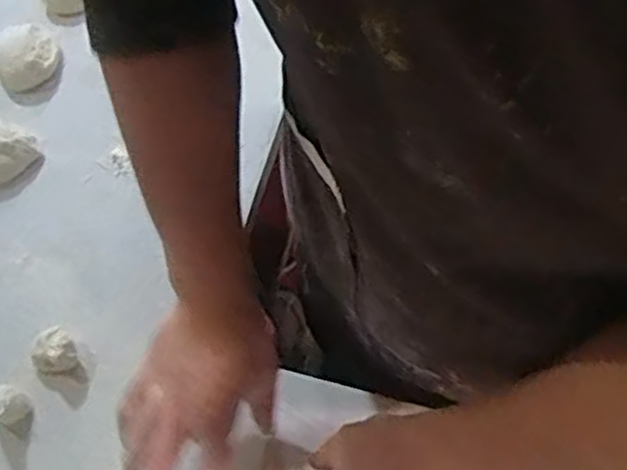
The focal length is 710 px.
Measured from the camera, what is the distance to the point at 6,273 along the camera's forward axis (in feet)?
2.159

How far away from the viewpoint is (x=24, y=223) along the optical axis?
0.675m

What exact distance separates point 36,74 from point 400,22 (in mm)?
610

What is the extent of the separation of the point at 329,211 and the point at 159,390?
0.616 feet

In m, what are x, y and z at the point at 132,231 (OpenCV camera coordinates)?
(-0.169, -0.005, 0.664)

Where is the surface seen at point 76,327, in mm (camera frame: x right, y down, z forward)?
(-208, 79, 633)

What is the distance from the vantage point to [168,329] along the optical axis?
0.532 m

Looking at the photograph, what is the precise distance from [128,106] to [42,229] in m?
0.286

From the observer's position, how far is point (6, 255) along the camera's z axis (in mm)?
661

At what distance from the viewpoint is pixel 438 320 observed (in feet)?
1.348

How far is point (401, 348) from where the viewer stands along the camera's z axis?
18.95 inches

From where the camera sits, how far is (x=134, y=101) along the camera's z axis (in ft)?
1.399

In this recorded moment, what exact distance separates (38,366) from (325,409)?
24.4cm

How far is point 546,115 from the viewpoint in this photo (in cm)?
21.1

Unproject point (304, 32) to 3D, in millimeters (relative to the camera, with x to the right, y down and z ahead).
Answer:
(-3, -80, 273)

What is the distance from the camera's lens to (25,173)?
69.6 centimetres

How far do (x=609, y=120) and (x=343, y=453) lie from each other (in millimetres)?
351

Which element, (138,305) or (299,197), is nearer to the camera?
(299,197)

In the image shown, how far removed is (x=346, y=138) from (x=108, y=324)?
38.6cm
